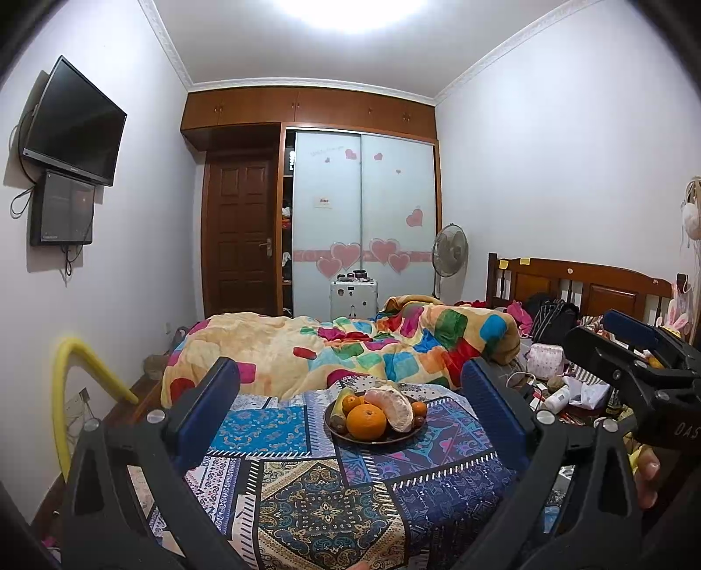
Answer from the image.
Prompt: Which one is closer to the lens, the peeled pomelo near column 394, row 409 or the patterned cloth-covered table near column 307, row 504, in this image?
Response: The patterned cloth-covered table is the nearer one.

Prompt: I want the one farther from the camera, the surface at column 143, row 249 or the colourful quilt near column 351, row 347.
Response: I'd go with the surface at column 143, row 249.

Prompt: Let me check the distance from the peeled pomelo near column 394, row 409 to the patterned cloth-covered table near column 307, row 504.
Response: approx 22 centimetres

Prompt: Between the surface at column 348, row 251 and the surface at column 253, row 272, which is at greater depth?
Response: The farther one is the surface at column 253, row 272.

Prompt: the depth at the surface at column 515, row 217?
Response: That's 155 centimetres.

